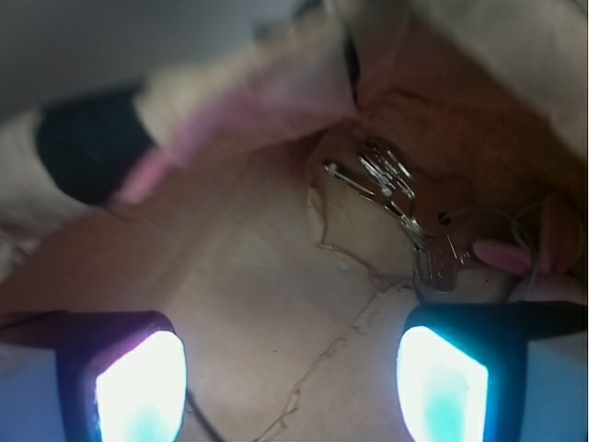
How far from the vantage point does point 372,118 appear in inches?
5.45

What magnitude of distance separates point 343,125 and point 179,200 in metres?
0.092

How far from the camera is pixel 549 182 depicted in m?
0.120

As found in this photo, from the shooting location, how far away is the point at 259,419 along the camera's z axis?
141 millimetres

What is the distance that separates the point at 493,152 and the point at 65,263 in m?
0.223

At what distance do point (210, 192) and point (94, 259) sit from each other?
2.92 inches

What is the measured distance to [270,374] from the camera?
0.469 feet

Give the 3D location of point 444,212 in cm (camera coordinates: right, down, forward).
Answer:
(7.6, -0.6, 13.9)

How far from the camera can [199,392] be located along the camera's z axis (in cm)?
14.6

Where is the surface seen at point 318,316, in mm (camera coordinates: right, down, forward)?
(18, 43, 144)

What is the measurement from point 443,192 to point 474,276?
0.042 meters

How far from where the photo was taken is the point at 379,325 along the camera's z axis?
0.459 feet

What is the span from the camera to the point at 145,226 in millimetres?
159

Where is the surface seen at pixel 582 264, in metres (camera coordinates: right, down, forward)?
(0.129, 0.017, 0.116)

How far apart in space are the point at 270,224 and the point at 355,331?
6.5cm

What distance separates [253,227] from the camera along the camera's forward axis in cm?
15.2

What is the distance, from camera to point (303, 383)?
0.141 m

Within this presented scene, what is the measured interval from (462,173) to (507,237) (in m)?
0.036
